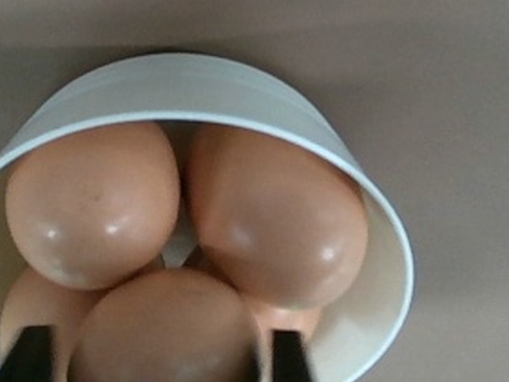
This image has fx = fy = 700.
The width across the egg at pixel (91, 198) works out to 4.0 centimeters.
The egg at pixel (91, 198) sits 15.6 centimeters from the camera.
